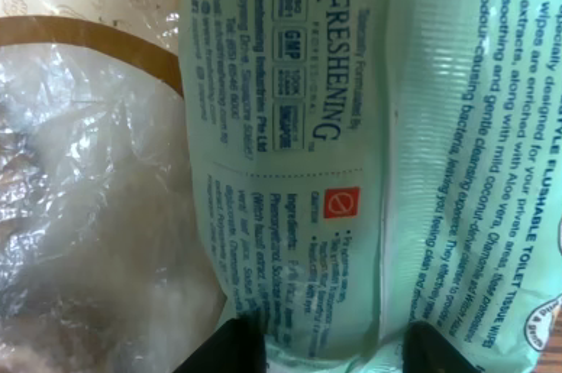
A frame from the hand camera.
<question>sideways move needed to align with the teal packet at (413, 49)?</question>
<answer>Right by 1.4 centimeters.</answer>
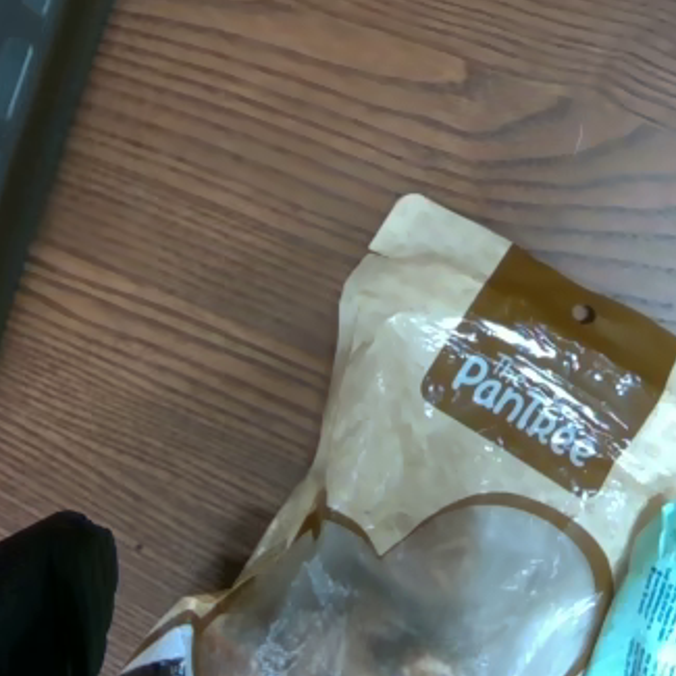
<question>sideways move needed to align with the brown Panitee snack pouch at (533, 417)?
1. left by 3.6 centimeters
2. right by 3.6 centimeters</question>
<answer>2</answer>
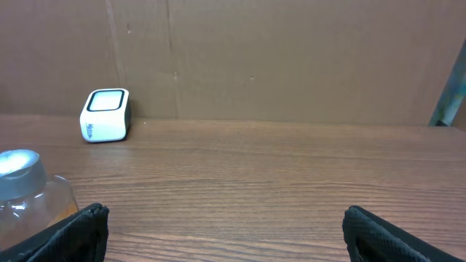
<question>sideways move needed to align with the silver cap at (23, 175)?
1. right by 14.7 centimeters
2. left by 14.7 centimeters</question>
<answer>2</answer>
